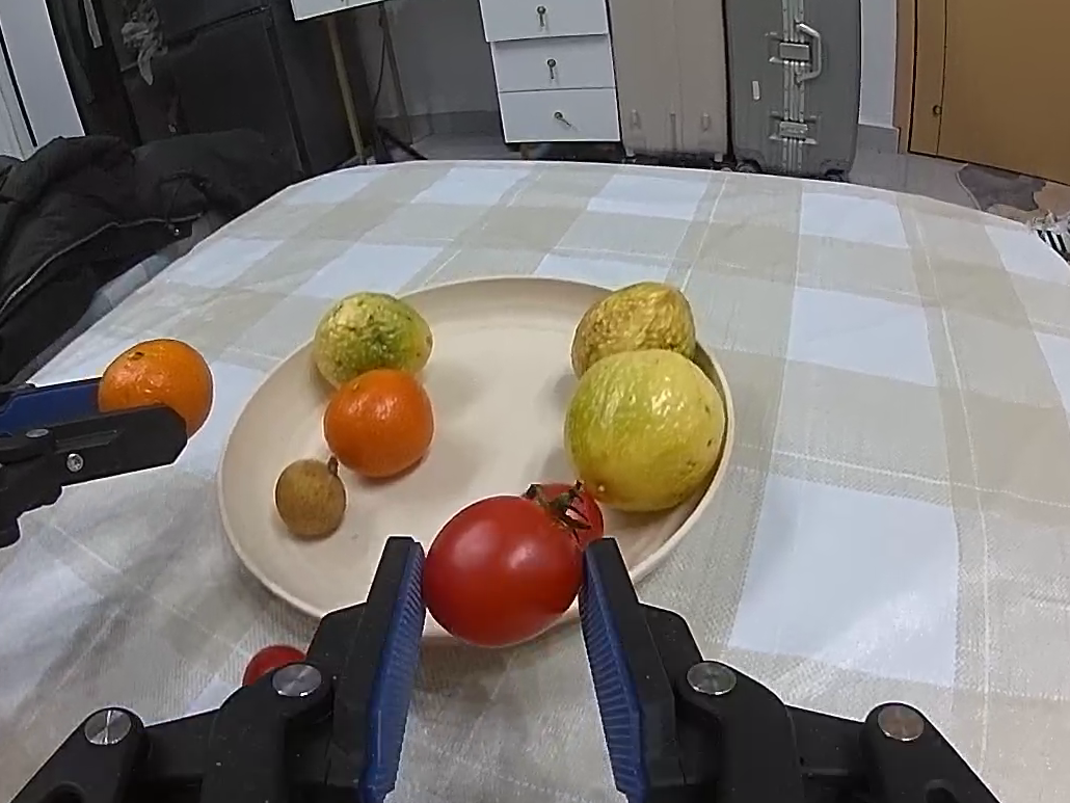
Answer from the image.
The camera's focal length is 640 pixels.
What's the z-distance of the mottled yellow-green round fruit seen at (645, 415) from the camera?
a. 86 millimeters
b. 407 millimeters
c. 187 millimeters
Answer: c.
Planning a pinch grasp on the mottled yellow-green round fruit seen at (645, 415): how wide is it?
a. 80 millimeters
b. 50 millimeters
Answer: b.
depth from camera for the tomato seen at (501, 569)
a. 110 millimeters
b. 176 millimeters
Answer: a.
